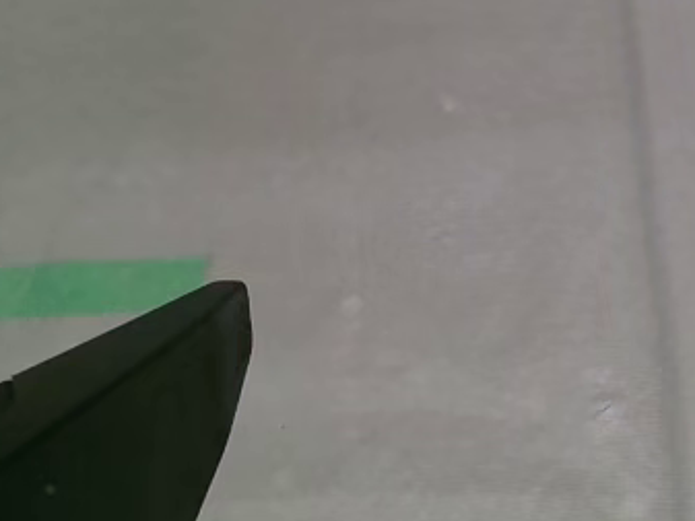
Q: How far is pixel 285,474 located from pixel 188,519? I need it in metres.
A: 0.194 m
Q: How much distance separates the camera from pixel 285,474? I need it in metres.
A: 0.287 m
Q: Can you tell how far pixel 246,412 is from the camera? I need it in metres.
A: 0.291 m
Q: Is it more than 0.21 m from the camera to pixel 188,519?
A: no
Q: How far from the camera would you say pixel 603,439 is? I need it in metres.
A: 0.271 m
